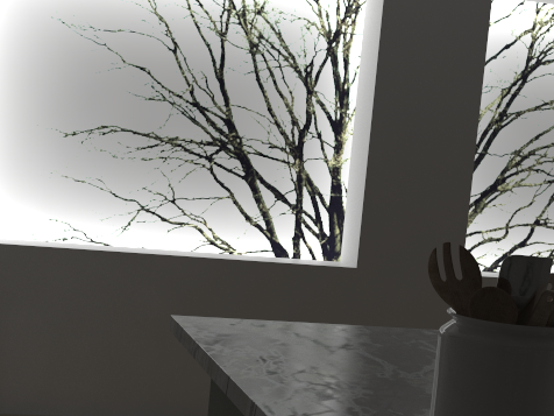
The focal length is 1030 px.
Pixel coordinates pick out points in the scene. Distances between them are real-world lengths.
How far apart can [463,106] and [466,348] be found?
3352mm

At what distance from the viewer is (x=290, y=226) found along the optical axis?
481 centimetres

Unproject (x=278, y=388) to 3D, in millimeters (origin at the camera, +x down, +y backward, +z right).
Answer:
(308, -1750, 3)

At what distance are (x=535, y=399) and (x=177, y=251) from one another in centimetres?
327

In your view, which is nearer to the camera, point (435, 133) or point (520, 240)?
point (435, 133)

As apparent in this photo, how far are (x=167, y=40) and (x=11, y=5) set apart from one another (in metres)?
0.69

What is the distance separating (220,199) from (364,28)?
996mm

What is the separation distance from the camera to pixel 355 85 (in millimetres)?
4845

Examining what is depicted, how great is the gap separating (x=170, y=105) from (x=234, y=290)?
2.97 ft

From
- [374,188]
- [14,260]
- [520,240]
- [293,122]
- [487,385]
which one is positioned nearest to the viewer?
[487,385]

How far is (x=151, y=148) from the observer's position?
4614mm

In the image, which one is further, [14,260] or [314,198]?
[314,198]

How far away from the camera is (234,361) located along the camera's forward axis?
76.7 inches

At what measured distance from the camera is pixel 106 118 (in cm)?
455

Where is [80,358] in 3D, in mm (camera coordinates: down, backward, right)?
(617, -4188, -806)

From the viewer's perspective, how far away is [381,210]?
4.48 m

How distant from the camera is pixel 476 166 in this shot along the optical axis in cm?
503

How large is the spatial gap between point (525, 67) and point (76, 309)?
2455 mm

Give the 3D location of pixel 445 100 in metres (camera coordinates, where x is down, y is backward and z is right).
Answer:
(-0.46, -4.52, 0.72)

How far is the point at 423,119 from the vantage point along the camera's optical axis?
4503 millimetres

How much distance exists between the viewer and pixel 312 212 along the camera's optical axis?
483 cm

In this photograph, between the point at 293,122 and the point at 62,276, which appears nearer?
the point at 62,276

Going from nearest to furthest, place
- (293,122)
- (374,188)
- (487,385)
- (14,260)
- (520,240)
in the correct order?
(487,385) < (14,260) < (374,188) < (293,122) < (520,240)
